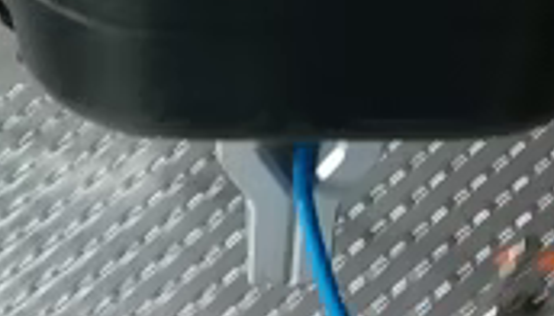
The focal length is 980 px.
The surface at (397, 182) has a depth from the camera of 19.4 inches.
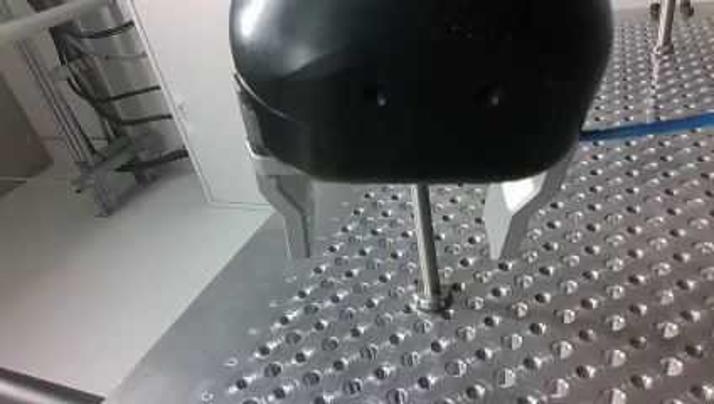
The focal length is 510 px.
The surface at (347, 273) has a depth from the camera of 11.2 inches.
